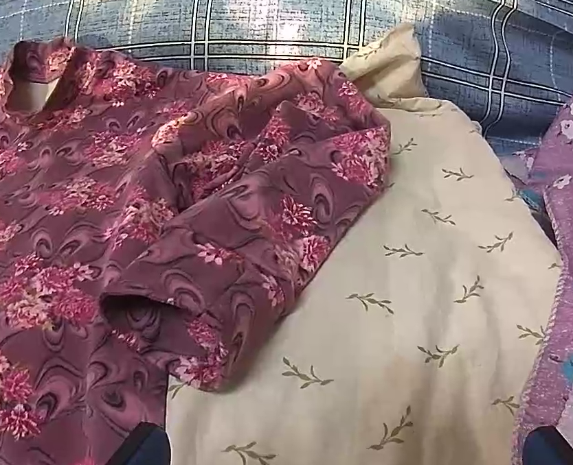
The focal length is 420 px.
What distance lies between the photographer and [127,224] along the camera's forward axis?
24.2cm

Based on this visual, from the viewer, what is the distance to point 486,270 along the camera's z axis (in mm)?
240

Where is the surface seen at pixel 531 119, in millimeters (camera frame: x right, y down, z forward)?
(255, -132, 388)

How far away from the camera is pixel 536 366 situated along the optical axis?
18.2cm

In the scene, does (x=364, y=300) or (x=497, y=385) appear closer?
(x=497, y=385)

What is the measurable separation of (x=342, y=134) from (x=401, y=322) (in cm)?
14.4

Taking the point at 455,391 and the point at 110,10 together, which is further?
the point at 110,10

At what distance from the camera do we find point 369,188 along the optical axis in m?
0.285

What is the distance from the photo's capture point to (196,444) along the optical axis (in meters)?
0.167

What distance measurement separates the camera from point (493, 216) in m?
0.267

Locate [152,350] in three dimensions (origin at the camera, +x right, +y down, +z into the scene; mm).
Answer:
(-65, 54, 190)

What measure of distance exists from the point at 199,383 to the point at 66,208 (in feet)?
0.605

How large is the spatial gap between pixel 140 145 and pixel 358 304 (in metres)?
0.238

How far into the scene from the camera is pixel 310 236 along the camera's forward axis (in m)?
0.241

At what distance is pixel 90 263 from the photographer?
0.245 m

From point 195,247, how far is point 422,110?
0.268m

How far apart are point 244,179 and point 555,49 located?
37.1 centimetres

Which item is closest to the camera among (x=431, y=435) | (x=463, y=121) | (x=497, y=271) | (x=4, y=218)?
(x=431, y=435)

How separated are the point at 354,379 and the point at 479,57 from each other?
34.8 centimetres

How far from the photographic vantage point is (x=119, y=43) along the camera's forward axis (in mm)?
398

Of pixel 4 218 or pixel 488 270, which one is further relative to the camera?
pixel 4 218

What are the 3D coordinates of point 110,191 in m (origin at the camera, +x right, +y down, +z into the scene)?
(-0.135, -0.036, 0.304)

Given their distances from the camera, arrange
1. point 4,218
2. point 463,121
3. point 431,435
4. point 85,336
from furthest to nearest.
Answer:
point 463,121 → point 4,218 → point 85,336 → point 431,435
